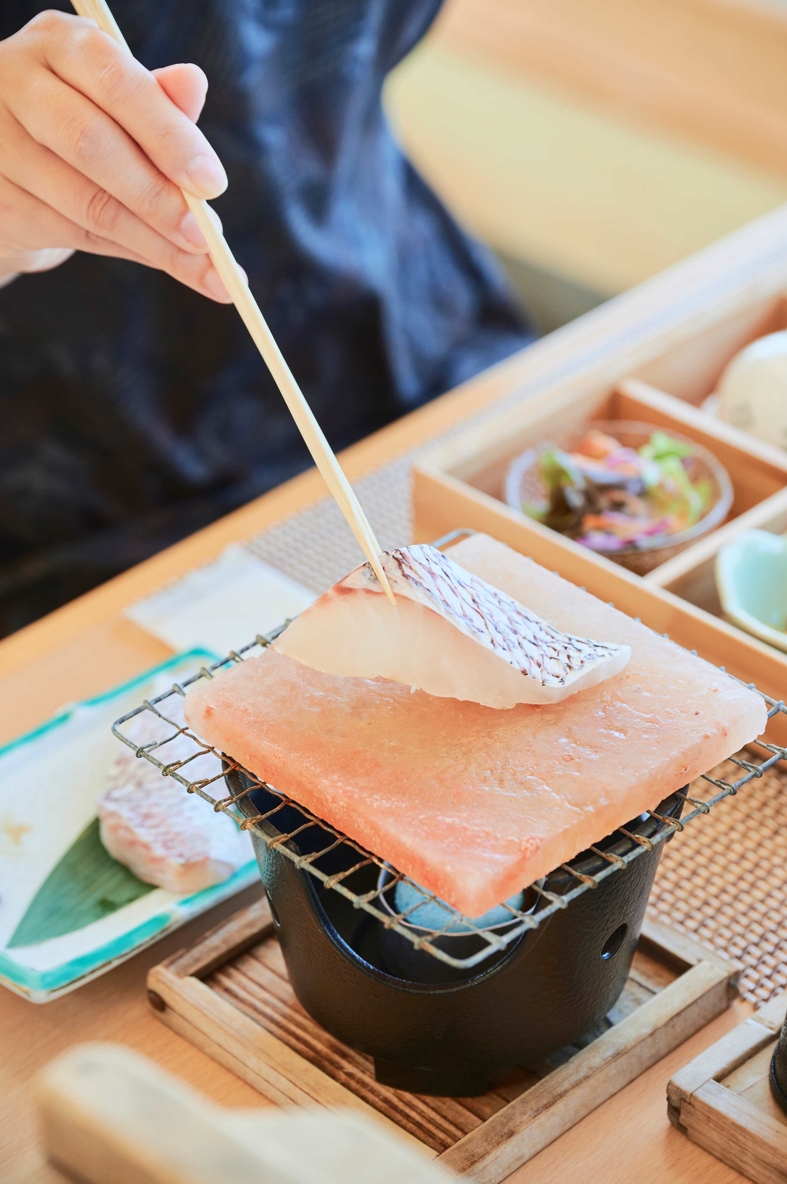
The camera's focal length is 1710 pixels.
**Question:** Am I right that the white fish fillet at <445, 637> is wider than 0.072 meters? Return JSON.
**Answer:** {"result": false}

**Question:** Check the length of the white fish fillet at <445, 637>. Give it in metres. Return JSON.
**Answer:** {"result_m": 0.103}

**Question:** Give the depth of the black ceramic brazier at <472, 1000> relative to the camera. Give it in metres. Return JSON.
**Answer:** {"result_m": 0.536}

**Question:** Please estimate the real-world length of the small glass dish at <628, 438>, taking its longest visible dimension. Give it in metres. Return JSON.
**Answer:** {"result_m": 0.100}

